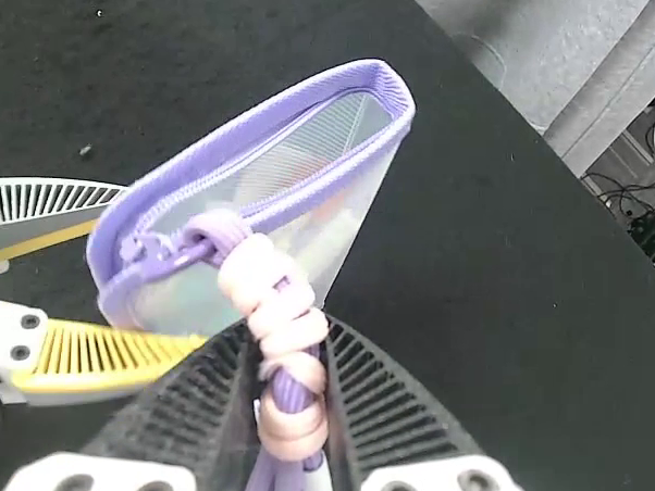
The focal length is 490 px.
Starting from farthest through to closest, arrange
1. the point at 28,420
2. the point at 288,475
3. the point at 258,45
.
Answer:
1. the point at 258,45
2. the point at 28,420
3. the point at 288,475

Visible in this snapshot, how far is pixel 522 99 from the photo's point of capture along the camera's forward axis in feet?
1.783

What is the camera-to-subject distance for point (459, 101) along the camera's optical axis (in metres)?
0.425

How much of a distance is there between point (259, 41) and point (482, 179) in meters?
0.214

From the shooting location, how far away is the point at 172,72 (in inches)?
14.66

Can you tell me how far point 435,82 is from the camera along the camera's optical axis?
42.4cm

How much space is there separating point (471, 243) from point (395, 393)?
12.39 inches

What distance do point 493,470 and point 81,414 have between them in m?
0.295

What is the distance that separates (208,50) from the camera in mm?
384

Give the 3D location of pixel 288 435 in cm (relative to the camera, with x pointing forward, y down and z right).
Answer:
(11.2, 4.3, -0.9)

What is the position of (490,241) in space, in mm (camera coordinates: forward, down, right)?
(399, -3, 131)

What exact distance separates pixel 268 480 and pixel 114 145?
0.958 feet

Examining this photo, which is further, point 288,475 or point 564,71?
point 564,71

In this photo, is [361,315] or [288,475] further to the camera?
[361,315]

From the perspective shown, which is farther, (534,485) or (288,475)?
(534,485)

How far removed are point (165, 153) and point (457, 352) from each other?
260 mm

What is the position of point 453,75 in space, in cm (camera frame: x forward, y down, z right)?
(43.0, -14.8, 10.9)

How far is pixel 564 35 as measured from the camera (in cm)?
48.3

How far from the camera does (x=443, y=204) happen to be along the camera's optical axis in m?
0.398

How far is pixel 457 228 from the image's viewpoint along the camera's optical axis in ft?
1.298

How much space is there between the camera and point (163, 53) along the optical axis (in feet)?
1.229

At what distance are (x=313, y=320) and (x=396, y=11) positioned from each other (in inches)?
15.39

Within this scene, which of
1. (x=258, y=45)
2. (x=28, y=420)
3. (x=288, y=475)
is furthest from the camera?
(x=258, y=45)
